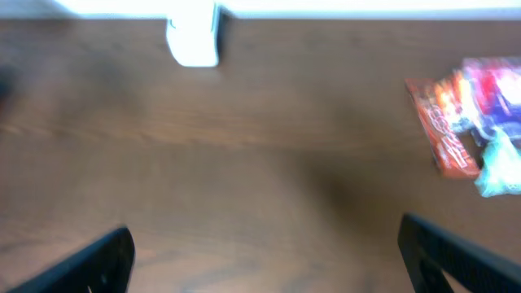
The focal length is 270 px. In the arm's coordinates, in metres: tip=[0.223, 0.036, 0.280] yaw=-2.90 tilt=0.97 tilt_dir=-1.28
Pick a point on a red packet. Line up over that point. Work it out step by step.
Red packet: at (457, 163)
Where the gripper would land: (274, 285)
Error right in the image: about 0.269 m
Error up in the image: about 0.154 m
Image right, in the arm's axes = (cos(yaw), sin(yaw)) = (cos(-2.90), sin(-2.90)) = (-0.971, -0.239)
Image up, in the arm's axes = (-sin(yaw), cos(yaw)) = (0.239, -0.971)
Move = error right * image right + error up * image up = 0.269 * (-0.971, -0.239) + 0.154 * (0.239, -0.971) = (-0.224, -0.214) m
New position = tip + move = (0.223, 0.036) + (-0.224, -0.214) = (-0.001, -0.178) m
Distance to move = sqrt((-0.224)^2 + (-0.214)^2) = 0.310 m
Lined up already (within 0.02 m)? 0.310 >= 0.02, so no
